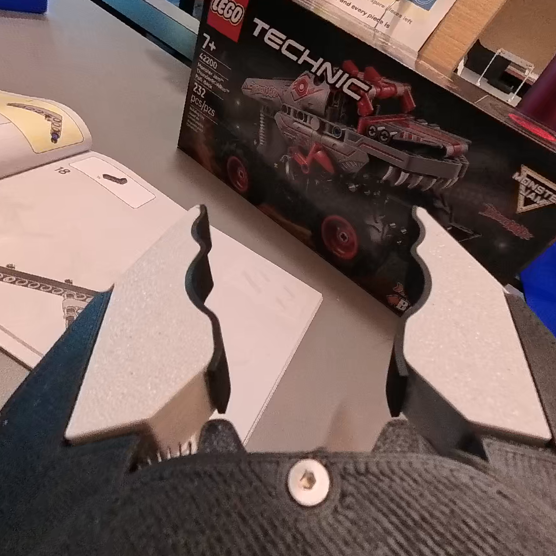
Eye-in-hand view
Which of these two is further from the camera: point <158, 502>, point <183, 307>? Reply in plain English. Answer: My answer is point <183, 307>.
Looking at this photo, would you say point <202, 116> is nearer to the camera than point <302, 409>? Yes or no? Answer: No
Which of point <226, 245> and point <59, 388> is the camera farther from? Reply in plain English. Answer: Point <226, 245> is farther.
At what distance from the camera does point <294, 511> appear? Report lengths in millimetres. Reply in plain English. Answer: Somewhere near 51 mm.
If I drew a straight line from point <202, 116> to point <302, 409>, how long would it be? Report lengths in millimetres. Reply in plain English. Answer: I get 221 mm.
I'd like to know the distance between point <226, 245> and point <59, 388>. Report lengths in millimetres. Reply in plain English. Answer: I get 174 mm.
